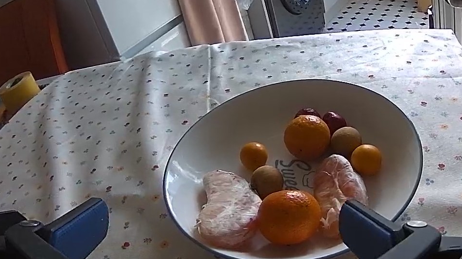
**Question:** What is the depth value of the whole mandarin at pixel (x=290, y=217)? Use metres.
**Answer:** 0.223 m

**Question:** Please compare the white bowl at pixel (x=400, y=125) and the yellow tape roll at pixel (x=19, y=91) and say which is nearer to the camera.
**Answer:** the white bowl

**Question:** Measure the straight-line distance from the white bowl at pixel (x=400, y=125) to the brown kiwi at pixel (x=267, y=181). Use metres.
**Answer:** 0.118 m

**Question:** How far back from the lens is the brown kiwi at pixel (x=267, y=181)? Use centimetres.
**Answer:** 27.6 cm

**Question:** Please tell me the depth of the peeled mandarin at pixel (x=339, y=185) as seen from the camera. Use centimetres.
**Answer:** 24.8 cm

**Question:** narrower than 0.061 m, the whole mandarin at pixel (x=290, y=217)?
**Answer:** yes

